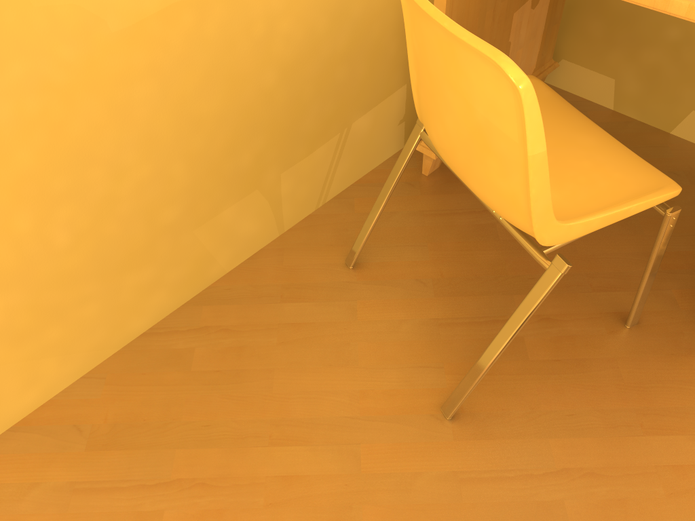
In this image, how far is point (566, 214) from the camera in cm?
114

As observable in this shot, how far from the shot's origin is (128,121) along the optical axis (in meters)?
1.17

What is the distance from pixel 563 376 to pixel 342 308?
21.7 inches

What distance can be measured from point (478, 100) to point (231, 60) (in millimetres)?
580

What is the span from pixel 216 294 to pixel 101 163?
1.68 ft

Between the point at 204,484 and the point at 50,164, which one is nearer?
the point at 50,164

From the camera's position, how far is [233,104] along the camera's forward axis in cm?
134

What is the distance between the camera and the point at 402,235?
1.70m

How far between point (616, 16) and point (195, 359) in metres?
1.61

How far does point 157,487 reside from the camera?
1.25 metres

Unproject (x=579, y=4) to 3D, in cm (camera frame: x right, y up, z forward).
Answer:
(74, 82, 192)

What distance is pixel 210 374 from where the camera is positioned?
142cm

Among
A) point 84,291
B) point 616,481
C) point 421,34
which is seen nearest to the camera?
point 421,34

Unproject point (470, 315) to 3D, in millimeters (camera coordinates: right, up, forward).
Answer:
(306, -138, 1502)

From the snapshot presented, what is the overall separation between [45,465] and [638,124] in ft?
6.45

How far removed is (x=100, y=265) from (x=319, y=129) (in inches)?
25.9

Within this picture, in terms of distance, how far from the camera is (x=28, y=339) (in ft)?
4.16

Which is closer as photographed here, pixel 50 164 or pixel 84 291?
pixel 50 164

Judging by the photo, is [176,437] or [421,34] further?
[176,437]

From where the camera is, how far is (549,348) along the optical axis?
56.2 inches

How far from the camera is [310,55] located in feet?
4.73

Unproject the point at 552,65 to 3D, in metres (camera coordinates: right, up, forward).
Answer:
(0.69, 0.66, 2.04)

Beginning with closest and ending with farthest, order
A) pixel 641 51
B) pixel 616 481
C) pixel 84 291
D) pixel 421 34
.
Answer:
pixel 421 34 < pixel 616 481 < pixel 84 291 < pixel 641 51
